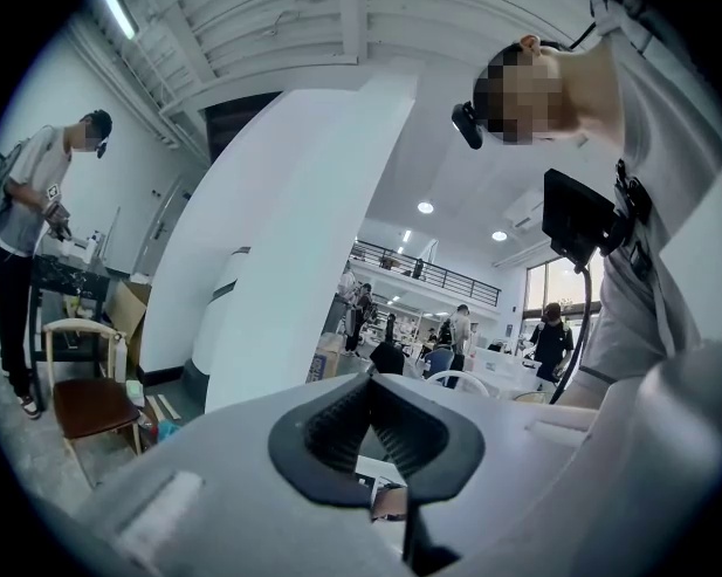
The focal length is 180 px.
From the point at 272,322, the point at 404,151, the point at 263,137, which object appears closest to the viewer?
the point at 272,322

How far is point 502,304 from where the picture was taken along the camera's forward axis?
5469 mm

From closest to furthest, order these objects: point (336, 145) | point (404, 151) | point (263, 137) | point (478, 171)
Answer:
point (336, 145)
point (263, 137)
point (478, 171)
point (404, 151)

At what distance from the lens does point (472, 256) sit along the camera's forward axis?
617.4 cm

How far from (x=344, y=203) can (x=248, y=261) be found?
291 mm

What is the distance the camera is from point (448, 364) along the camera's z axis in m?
1.754

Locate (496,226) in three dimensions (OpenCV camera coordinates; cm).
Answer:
(469.2, -216.4, 500.2)

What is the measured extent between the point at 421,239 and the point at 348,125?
6701 mm

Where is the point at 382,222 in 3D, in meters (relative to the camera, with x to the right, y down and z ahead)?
(0.834, -2.636, 6.796)

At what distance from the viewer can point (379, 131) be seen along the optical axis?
0.489 m

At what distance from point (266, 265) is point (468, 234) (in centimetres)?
736.7

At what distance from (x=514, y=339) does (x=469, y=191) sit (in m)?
5.085

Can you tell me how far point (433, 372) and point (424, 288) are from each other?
448.0cm

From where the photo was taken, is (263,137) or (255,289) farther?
(263,137)

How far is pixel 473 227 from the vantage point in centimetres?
560.2

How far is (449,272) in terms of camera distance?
19.784 ft

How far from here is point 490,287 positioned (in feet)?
18.712

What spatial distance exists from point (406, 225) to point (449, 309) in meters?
3.723

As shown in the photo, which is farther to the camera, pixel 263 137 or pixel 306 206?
pixel 263 137

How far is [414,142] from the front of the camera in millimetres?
3994

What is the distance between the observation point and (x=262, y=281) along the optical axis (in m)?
0.401

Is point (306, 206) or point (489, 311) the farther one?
point (489, 311)

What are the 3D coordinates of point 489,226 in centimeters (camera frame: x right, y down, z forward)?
(451.4, -219.6, 517.1)
